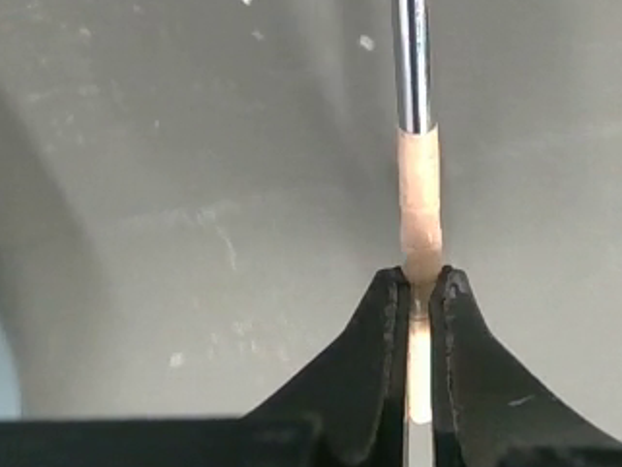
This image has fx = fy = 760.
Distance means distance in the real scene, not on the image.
Pixel 454,299 and pixel 394,113 are four centimetres apart.
The camera sees pixel 518,117 at a depth of fourteen centimetres.
The estimated depth of pixel 524,196 from the camera is fifteen centimetres.
Pixel 202,274 lies at a distance from pixel 84,305 of about three centimetres.
